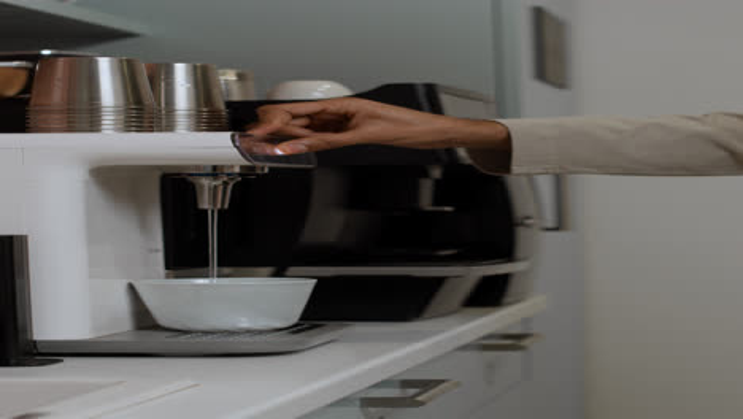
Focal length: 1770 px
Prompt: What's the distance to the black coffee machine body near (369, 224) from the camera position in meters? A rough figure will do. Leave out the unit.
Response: 1.7

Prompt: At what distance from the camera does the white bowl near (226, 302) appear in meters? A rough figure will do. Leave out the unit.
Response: 1.5

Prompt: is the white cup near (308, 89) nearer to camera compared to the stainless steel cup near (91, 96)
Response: No

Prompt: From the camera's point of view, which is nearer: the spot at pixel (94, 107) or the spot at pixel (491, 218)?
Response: spot at pixel (94, 107)

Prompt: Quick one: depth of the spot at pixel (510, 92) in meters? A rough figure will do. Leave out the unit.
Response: 1.9

